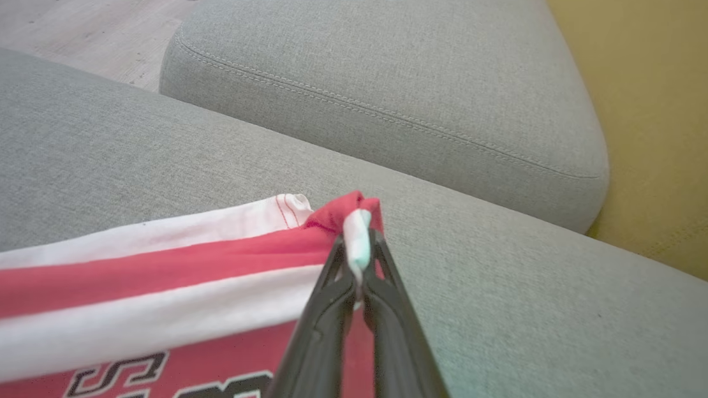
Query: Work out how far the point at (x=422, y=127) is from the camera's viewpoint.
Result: 33.2 cm
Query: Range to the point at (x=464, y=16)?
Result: 46.0 cm
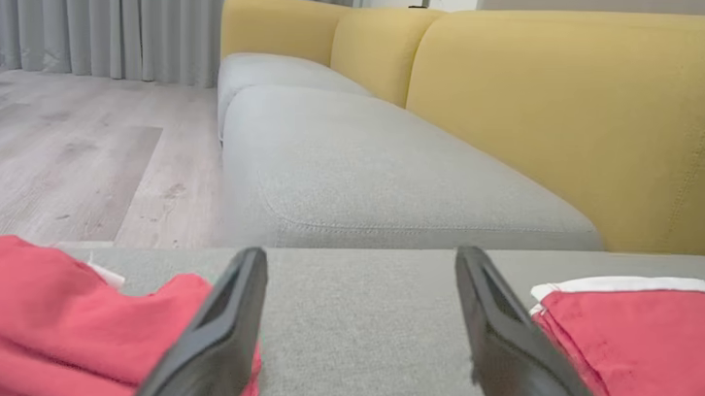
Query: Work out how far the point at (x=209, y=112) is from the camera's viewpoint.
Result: 268.6 cm
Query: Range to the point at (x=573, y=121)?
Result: 90.1 cm
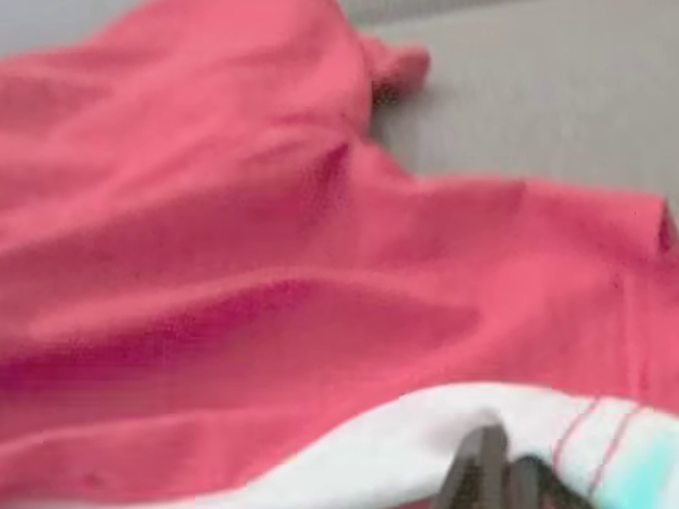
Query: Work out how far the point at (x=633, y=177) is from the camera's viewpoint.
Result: 24.0 cm
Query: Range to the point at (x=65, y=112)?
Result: 28.2 cm
